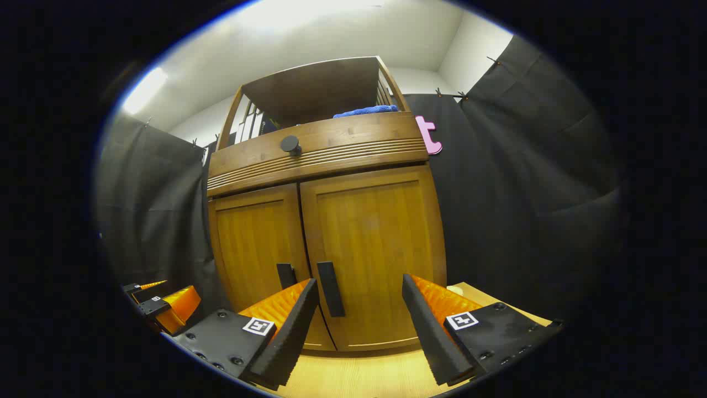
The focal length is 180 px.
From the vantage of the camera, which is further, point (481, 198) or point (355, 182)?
point (481, 198)

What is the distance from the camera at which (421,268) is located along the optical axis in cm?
32.9

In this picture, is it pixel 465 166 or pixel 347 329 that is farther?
pixel 465 166

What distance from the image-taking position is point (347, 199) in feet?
1.179

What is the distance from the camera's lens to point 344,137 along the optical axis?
374 millimetres

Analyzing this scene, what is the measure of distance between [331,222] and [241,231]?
0.243m

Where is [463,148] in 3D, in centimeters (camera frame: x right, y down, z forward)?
(67.5, -38.6, 89.8)

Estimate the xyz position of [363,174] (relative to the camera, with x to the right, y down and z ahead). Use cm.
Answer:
(1.9, -6.8, 36.1)

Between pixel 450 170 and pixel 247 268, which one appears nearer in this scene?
pixel 247 268

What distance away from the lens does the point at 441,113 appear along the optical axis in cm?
94.4

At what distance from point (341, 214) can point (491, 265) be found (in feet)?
3.360

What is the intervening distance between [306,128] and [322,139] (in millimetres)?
63

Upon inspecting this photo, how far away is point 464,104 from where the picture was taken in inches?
34.71

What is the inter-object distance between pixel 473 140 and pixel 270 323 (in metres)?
1.275

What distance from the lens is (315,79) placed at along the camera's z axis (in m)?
0.543

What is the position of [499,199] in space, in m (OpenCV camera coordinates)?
(0.822, -0.026, 0.756)

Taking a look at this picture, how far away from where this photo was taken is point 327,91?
627 mm

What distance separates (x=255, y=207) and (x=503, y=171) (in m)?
1.145

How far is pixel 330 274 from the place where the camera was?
0.331 metres

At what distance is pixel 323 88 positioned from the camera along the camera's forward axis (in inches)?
23.70

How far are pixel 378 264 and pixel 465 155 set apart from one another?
95.9cm
